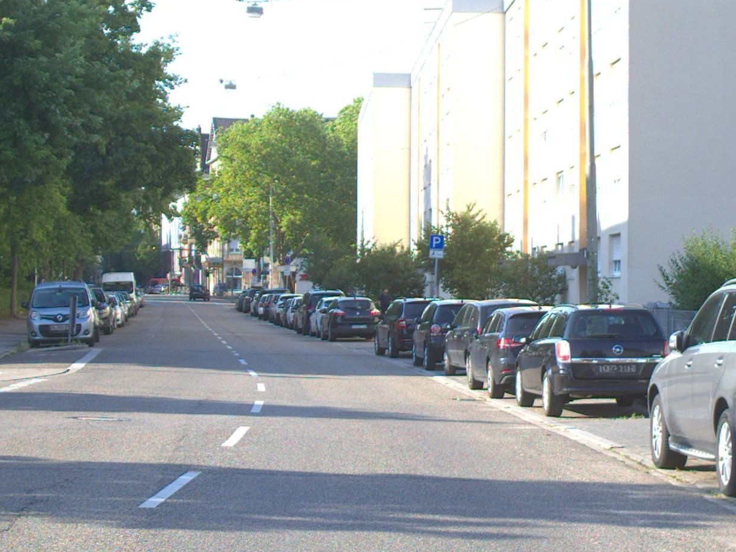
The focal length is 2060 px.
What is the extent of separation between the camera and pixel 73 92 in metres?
44.1

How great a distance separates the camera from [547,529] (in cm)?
1418

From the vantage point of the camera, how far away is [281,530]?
13.5 m

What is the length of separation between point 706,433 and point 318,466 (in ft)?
11.4

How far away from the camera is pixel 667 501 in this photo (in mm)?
16245

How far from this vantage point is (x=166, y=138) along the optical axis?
2693 inches

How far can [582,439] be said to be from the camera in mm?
23868

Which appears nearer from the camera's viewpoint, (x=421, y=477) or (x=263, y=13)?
(x=421, y=477)

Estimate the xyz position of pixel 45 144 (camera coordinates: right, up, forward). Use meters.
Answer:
(-6.87, 2.78, 43.97)

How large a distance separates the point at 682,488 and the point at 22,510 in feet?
19.9

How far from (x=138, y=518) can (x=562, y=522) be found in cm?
300

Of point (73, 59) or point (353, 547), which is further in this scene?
point (73, 59)

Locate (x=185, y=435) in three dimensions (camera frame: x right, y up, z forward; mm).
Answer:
(-1967, -1701, 22136)

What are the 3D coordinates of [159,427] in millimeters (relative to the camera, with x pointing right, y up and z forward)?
(-2329, -1685, 23004)

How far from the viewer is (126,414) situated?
25266 millimetres

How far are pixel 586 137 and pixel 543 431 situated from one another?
52.7 meters

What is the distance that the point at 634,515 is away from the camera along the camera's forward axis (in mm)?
15191

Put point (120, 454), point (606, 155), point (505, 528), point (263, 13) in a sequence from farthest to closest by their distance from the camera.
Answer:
point (606, 155) → point (263, 13) → point (120, 454) → point (505, 528)

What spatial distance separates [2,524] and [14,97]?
3163 centimetres

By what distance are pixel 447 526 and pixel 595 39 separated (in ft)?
202

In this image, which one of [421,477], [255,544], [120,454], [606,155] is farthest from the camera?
[606,155]

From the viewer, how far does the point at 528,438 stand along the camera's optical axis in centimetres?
2377

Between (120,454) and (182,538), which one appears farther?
(120,454)
